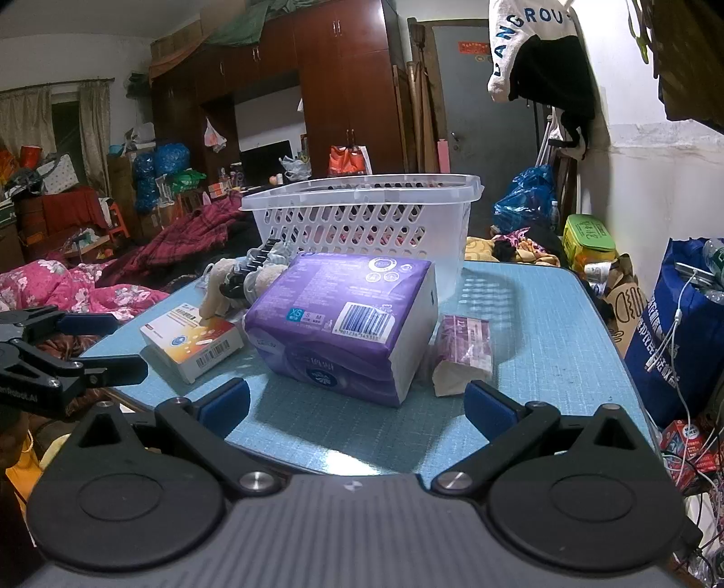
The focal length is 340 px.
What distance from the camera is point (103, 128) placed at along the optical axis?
2.67m

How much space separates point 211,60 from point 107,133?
1.54 metres

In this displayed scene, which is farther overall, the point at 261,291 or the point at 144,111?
the point at 144,111

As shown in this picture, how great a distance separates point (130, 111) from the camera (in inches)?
115.59

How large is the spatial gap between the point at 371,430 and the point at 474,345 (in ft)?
0.32

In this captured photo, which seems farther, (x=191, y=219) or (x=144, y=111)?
(x=144, y=111)

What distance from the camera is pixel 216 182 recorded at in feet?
10.31

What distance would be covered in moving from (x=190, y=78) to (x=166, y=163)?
38.94 inches

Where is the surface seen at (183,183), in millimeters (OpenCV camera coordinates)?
(-1704, -1163, 2845)

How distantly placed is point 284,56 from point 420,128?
53.02 inches

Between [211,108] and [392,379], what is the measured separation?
12.221 ft

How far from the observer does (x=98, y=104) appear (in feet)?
8.30

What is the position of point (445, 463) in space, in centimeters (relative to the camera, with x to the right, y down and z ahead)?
(5.3, 9.7, 18.3)

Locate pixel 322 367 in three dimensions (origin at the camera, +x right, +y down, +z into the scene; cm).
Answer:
(-2.4, 4.5, 23.1)

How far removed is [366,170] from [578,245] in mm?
1830

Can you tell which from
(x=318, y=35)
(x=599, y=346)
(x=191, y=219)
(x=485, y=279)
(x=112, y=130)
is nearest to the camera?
(x=599, y=346)

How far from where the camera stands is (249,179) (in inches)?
124.66

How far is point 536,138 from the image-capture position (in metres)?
2.27

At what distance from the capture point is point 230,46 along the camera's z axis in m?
2.36

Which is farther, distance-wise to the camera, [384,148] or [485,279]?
[384,148]

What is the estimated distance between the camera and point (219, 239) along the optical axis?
4.434 feet

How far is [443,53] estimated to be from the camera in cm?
216.9

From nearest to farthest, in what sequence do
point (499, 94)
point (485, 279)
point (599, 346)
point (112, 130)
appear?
1. point (599, 346)
2. point (485, 279)
3. point (499, 94)
4. point (112, 130)
